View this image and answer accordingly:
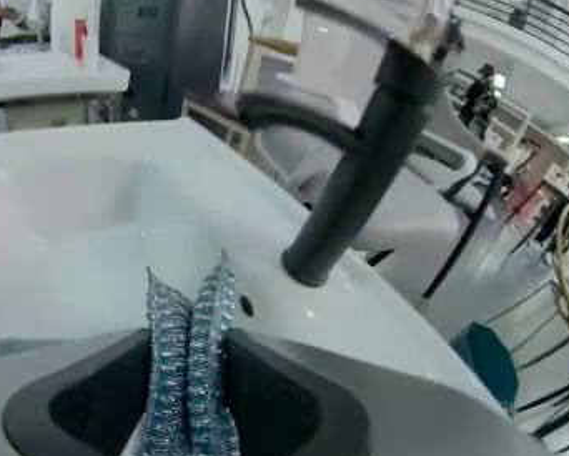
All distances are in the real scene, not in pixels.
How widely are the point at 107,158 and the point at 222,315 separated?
27.9 centimetres

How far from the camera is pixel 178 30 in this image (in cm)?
77.0

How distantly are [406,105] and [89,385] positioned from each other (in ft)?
0.65

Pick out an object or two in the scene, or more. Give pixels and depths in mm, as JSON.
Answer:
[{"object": "faucet", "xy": [363, 157], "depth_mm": 165}, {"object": "blue glittery scrubber", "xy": [187, 375], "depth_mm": 86}]

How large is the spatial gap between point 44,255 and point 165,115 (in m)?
0.93

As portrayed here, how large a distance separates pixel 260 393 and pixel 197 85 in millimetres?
1192

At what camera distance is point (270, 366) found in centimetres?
7.7

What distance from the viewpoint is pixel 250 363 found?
3.29 inches

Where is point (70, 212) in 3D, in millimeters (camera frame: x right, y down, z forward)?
(-262, -16, 236)

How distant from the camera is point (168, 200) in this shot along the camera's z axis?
0.28 m

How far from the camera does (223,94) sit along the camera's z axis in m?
0.96

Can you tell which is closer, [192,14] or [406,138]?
[406,138]

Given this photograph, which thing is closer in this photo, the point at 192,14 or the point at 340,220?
the point at 340,220

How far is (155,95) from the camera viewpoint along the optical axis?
0.89 meters

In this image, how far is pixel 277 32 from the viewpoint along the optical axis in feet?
7.75

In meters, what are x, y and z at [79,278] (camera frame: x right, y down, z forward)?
(-0.224, 0.064, 0.217)

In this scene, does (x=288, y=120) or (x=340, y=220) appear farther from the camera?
(x=340, y=220)

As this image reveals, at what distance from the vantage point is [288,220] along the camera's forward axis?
26.9 cm
